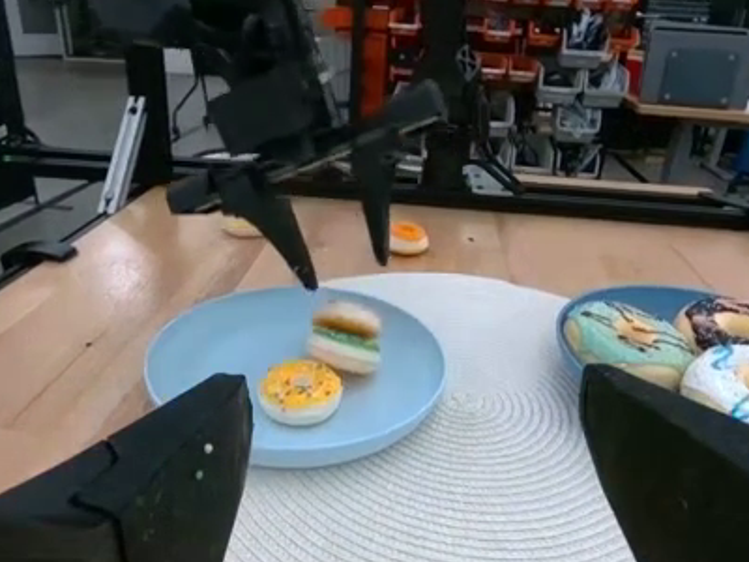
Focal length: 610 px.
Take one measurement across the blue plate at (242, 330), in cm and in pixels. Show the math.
Actual span ≈ 17.6 cm
Edge pixels: (145, 377), (442, 377)
Span in pixels = 442 - 145 = 297 px
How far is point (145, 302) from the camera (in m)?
0.481
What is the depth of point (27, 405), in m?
0.357
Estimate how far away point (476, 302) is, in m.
0.499
